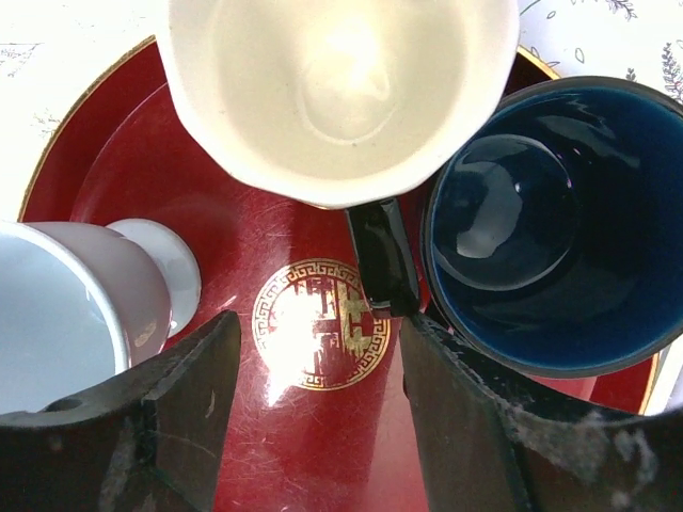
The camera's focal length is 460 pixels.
Prompt: i need the depth for the spot at (608, 358)
(Unit: cm) Leave out the unit.
Response: 13.9

Prompt: Give the depth of the spot at (73, 404) relative to the camera. (Unit: cm) Leave out the unit.
Response: 7.2

Prompt: Can you tell how much farther the camera is from the spot at (571, 204) than from the spot at (184, 43) in cm? Leave out the unit.
Response: 8.8

Prompt: Checking: how far is the spot at (498, 30) from my camera right now in cm? Leave out the unit.
Response: 10.4

Prompt: How far off is the spot at (184, 43) from the spot at (573, 344) in cm? Leave out the unit.
Response: 14.5

Prompt: Which would the camera see as farther away: the spot at (388, 348) or the spot at (573, 344)?
Response: spot at (388, 348)

Prompt: distance from the spot at (498, 30) to the spot at (608, 358) in cm? Leave out the unit.
Response: 9.8

